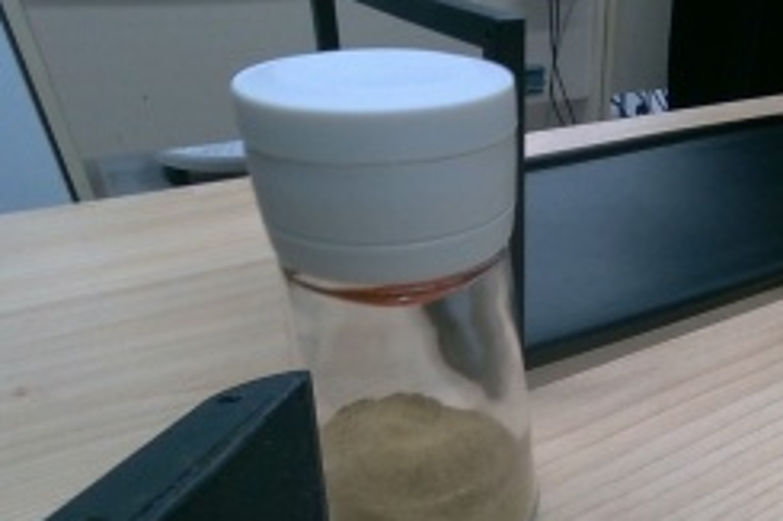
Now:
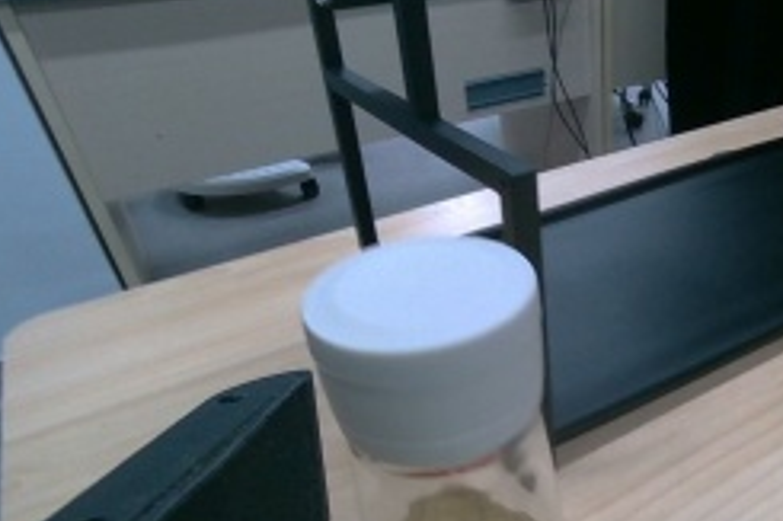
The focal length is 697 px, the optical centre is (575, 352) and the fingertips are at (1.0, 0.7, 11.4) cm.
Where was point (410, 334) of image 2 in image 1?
[359, 102]
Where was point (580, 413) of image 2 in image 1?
[555, 334]
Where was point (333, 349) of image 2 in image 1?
[263, 110]
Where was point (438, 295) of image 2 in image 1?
[398, 81]
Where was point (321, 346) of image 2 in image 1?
[249, 111]
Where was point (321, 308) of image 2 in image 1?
[257, 84]
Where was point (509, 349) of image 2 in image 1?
[474, 138]
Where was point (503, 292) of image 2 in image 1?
[475, 81]
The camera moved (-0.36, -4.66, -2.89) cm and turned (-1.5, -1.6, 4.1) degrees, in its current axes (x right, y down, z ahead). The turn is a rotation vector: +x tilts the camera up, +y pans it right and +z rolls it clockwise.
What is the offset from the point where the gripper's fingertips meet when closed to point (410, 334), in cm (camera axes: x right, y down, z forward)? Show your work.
Same point in image 1: (359, 102)
Lens distortion: small
Without the rotation = (359, 102) rotated by (1.5, 1.6, -4.1) degrees = (360, 99)
Disparity in y = 99 - 334 = -235 px
Pixels from centre = 99 - 352 = -253 px
Depth = (focal length * move down - pixels from centre * move ahead) / disparity = (697 * (-4.66) - (-253) * (-2.89)) / (-235) = (-3248.02 - 731.17) / (-235) = -3979.19 / (-235) = 16.9 cm
Right of the camera = (x - centre x) * depth / focal length = (410 - 575) * 16.9 / 697 = -4.0 cm
Down from the camera = (y - centre y) * depth / focal length = (334 - 352) * 16.9 / 697 = -0.4 cm
Offset = (right, down, depth) - fingertips = (-4.0, -0.4, 16.9) - (1.0, 0.7, 11.4) = (-5.0, -1.1, 5.5) cm
Would the fingertips close on that exact spot? no
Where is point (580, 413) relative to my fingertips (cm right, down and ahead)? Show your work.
Same point in image 1: (555, 334)
Lens distortion: small
Without the rotation = (555, 334) rotated by (1.5, 1.6, -4.1) degrees = (573, 317)
Disparity in y = 317 - 413 = -96 px
Pixels from centre = 317 - 352 = -35 px
Depth = (focal length * move down - pixels from centre * move ahead) / disparity = (697 * (-4.66) - (-35) * (-2.89)) / (-96) = (-3248.02 - 101.15) / (-96) = -3349.17 / (-96) = 34.9 cm
Right of the camera = (x - centre x) * depth / focal length = (580 - 575) * 34.9 / 697 = 0.3 cm
Down from the camera = (y - centre y) * depth / focal length = (413 - 352) * 34.9 / 697 = 3.1 cm
Offset = (right, down, depth) - fingertips = (0.3, 3.1, 34.9) - (1.0, 0.7, 11.4) = (-0.7, 2.4, 23.5) cm
Would the fingertips close on that exact spot? no
